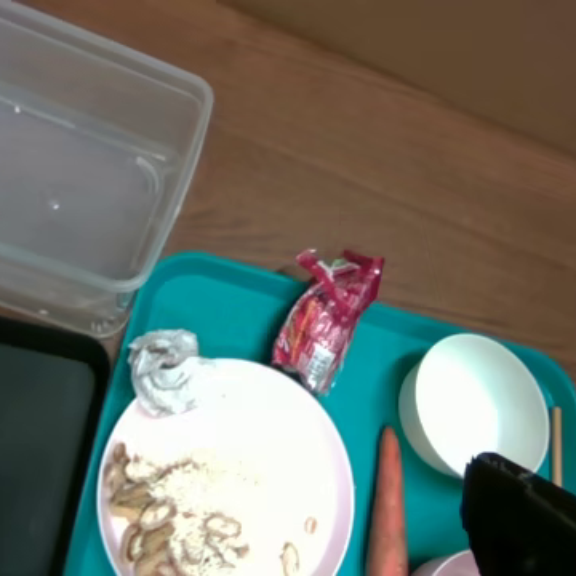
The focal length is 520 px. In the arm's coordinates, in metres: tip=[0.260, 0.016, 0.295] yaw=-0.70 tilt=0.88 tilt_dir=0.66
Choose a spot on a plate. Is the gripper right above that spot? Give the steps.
Plate: at (268, 424)
Where the gripper would land: (109, 499)
Error right in the picture ≈ 0.115 m
Error up in the picture ≈ 0.055 m
Picture right, in the arm's axes = (cos(yaw), sin(yaw)) = (cos(-0.70), sin(-0.70)) = (0.765, -0.644)
Picture up, in the arm's axes = (-sin(yaw), cos(yaw)) = (0.644, 0.765)
Move = error right · picture right + error up · picture up = 0.115 · (0.765, -0.644) + 0.055 · (0.644, 0.765) = (0.123, -0.032) m
Goal = tip + move = (0.260, 0.016) + (0.123, -0.032) = (0.383, -0.016) m
Distance to move = √(0.123² + (-0.032)²) = 0.127 m
Lined up (within 0.02 m)? 0.127 ≥ 0.02, so no
